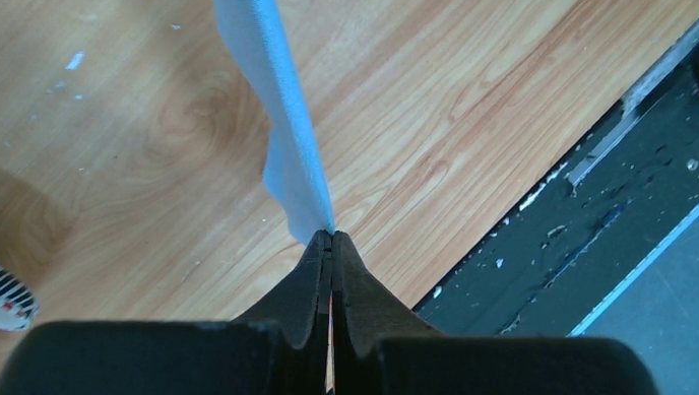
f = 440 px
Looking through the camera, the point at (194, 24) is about 17 centimetres away.
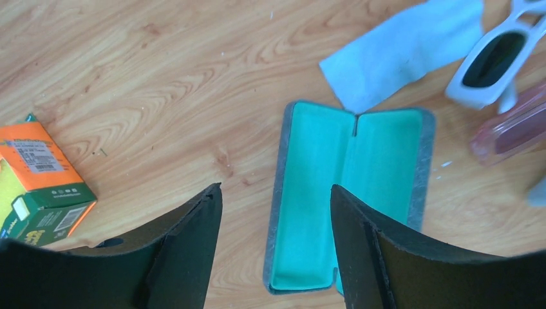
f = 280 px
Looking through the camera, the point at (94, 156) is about 34 centimetres away.
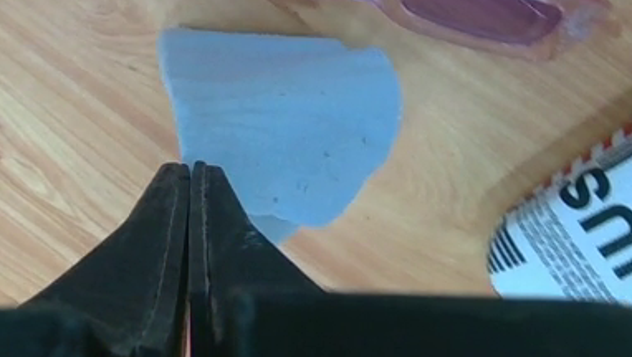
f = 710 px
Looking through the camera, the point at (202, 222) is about 11 centimetres away.
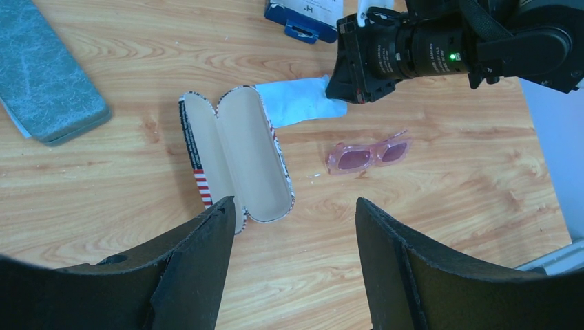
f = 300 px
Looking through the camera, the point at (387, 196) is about 45 centimetres away.
